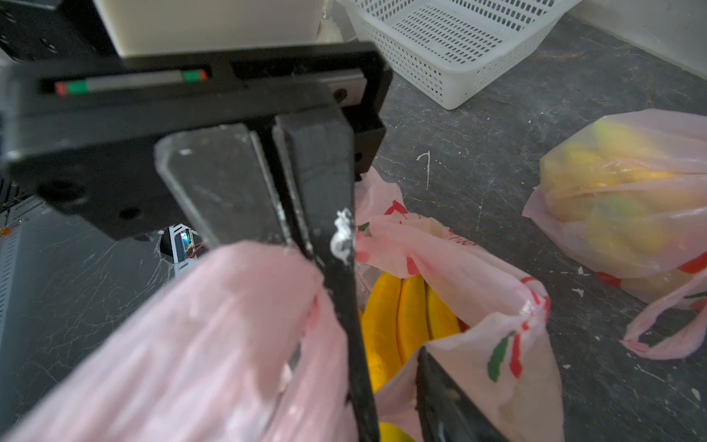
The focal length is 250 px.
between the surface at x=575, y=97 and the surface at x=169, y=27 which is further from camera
surface at x=575, y=97

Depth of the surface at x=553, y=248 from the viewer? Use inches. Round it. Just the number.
12

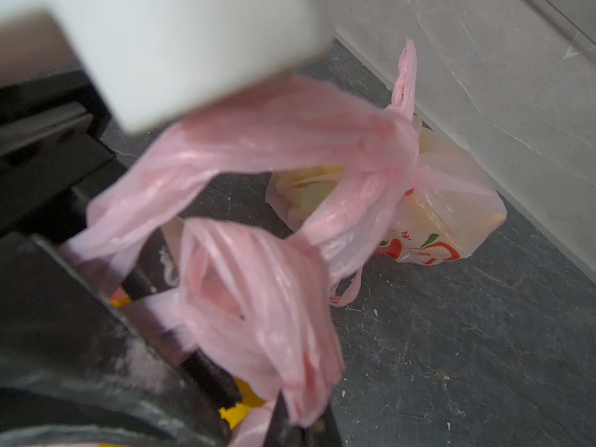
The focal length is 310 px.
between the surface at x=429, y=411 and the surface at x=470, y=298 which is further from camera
surface at x=470, y=298

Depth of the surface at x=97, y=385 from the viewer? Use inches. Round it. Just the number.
3

